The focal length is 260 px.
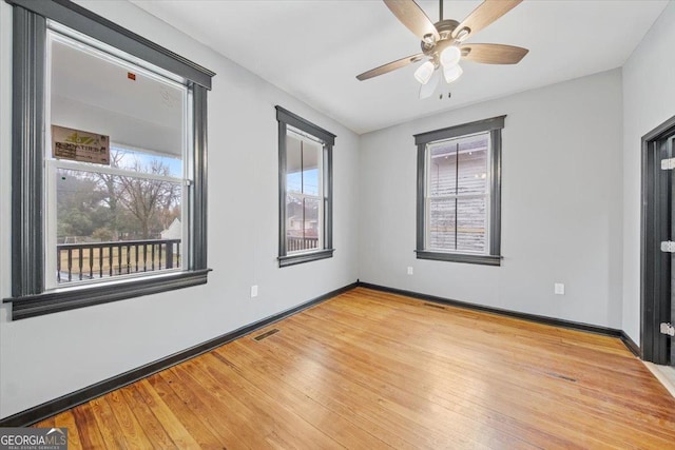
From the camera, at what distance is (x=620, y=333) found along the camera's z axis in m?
2.60

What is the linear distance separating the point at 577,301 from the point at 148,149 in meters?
4.60

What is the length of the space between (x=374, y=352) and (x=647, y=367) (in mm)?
2204

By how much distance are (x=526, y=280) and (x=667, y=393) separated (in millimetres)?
1425

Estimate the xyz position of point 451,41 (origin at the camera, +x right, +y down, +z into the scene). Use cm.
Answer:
(76, -122, 170)

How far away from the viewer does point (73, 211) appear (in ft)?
5.84

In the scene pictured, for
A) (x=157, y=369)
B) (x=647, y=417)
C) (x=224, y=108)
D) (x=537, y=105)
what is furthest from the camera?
(x=537, y=105)

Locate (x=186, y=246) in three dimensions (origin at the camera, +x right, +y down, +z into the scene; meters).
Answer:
(-1.38, 0.19, 2.33)

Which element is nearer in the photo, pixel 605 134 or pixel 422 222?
pixel 605 134

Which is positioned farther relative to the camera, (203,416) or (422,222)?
(422,222)

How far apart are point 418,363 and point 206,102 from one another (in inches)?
118

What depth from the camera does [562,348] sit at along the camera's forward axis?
244cm

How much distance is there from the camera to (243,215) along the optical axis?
8.87 feet

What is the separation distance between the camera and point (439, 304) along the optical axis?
374cm

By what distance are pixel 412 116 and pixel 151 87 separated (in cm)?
325

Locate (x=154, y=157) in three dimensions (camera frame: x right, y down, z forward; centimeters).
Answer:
(-157, -58, 220)

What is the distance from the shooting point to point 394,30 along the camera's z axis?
2.12m

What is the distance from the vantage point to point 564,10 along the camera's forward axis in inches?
75.4

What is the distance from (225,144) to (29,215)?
56.7 inches

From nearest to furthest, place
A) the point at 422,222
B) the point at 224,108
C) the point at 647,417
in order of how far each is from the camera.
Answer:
the point at 647,417 < the point at 224,108 < the point at 422,222

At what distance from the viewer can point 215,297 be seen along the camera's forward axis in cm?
246

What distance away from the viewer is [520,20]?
2014mm

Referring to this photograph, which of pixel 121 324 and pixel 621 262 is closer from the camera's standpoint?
pixel 121 324
